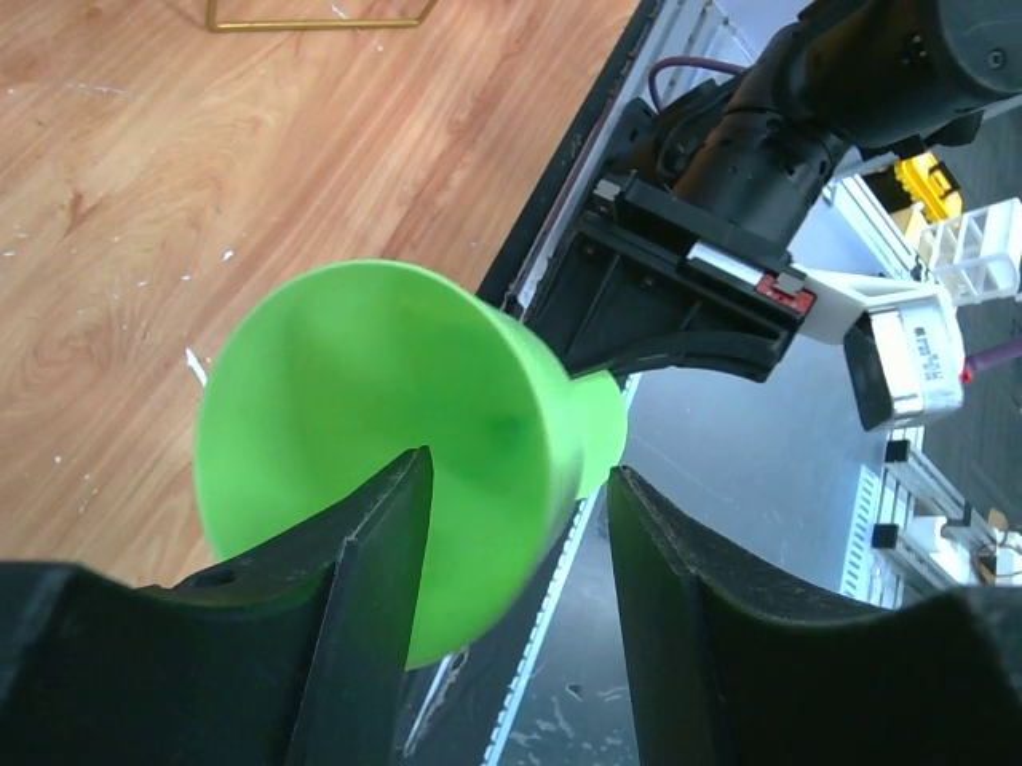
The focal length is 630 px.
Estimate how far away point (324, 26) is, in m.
0.403
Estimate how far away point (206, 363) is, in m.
0.333
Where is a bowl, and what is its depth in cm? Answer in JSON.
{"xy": [401, 415], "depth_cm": 17.1}
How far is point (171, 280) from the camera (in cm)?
32.9
